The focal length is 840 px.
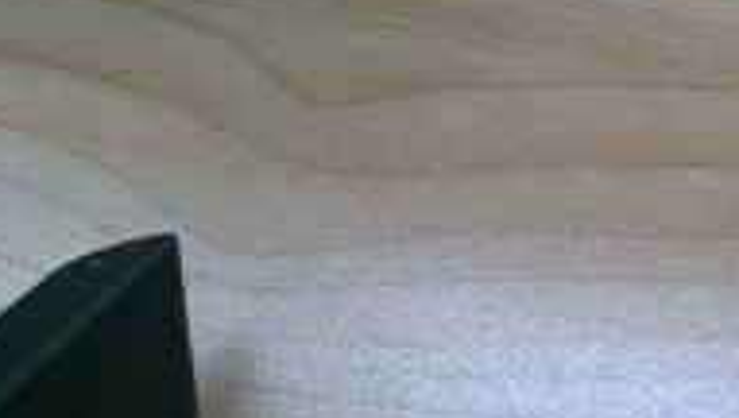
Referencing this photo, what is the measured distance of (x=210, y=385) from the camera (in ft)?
0.387

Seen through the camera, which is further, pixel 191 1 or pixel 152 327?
pixel 191 1

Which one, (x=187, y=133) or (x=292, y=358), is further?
(x=187, y=133)

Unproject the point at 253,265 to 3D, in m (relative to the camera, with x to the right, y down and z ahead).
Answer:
(-0.016, 0.008, 0.127)

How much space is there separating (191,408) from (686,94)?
89 millimetres

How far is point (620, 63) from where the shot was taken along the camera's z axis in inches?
5.41

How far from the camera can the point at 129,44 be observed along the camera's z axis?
0.496 ft

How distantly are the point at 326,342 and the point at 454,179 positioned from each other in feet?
0.104

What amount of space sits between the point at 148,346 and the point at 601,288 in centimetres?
6.3

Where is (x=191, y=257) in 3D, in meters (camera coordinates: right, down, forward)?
(-0.026, 0.007, 0.128)

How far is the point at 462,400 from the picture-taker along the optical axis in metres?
0.112

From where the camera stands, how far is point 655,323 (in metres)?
0.114

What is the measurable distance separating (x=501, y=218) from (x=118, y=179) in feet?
0.195

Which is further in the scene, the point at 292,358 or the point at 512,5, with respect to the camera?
the point at 512,5

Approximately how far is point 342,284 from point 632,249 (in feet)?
0.140

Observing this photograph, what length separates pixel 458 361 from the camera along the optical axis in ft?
0.377

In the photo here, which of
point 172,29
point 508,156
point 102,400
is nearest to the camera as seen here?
point 102,400

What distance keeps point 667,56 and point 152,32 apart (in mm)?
88

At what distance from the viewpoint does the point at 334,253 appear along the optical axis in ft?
0.413

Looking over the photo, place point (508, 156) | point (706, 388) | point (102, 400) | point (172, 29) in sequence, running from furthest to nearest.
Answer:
1. point (172, 29)
2. point (508, 156)
3. point (706, 388)
4. point (102, 400)

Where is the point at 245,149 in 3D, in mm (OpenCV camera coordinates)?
(-19, -9, 137)

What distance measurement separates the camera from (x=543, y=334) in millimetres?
115

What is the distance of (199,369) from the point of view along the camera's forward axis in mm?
119
